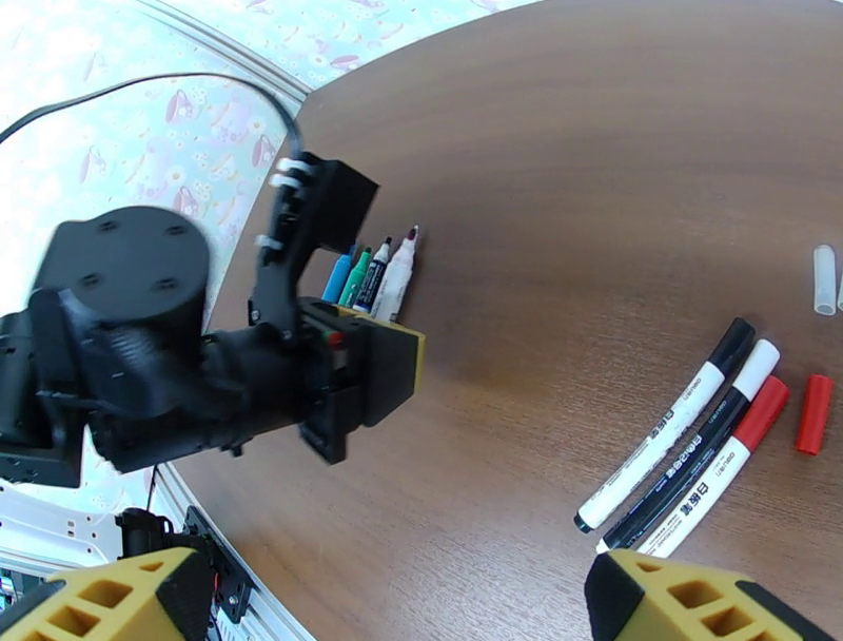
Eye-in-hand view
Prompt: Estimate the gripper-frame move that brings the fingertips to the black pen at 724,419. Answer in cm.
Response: right by 15.5 centimeters, then down by 2.5 centimeters, then forward by 8.5 centimeters

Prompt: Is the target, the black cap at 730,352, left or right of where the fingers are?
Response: right

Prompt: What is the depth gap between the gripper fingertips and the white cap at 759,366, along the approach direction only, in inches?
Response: 3.5 inches

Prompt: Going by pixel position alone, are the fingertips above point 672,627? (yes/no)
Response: yes

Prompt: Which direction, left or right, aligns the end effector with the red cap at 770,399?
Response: right

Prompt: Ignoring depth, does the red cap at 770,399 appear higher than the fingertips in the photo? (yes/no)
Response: yes

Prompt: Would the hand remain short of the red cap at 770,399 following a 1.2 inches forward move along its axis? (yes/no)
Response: yes

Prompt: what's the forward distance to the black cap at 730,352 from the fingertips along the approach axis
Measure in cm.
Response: 10.5 centimeters

